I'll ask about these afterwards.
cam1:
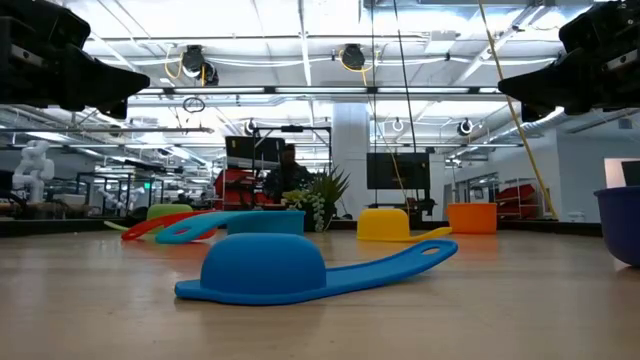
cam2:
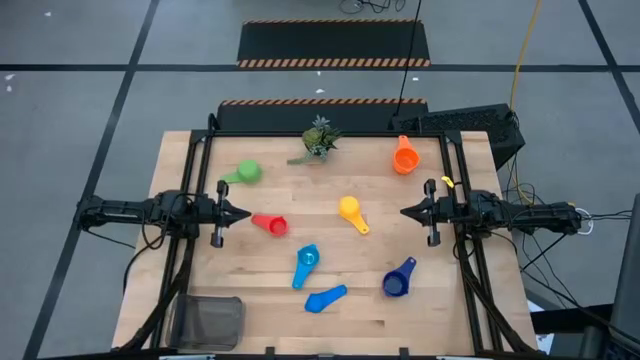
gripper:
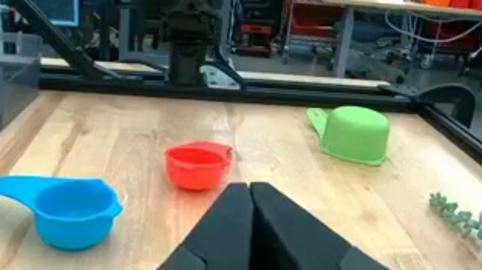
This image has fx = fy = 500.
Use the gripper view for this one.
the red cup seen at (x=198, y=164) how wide Probably around 6 cm.
